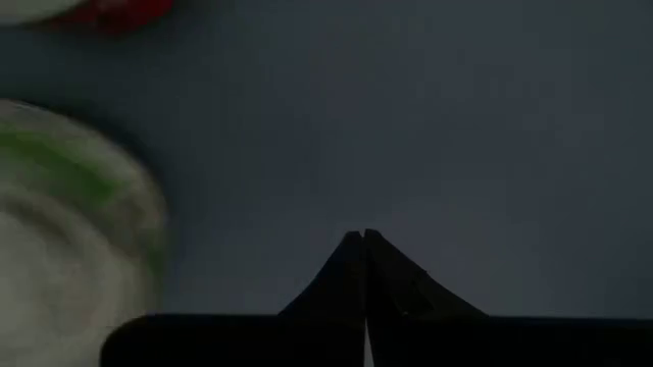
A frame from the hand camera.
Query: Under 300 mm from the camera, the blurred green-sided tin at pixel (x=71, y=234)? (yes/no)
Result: yes
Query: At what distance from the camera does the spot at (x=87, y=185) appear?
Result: approx. 115 mm
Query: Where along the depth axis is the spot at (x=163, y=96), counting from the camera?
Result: approx. 106 mm
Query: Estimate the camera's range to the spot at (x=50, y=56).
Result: approx. 102 mm
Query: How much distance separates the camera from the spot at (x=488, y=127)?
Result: approx. 113 mm
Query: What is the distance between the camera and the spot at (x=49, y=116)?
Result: approx. 108 mm
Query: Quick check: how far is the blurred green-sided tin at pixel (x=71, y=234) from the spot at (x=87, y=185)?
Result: approx. 22 mm
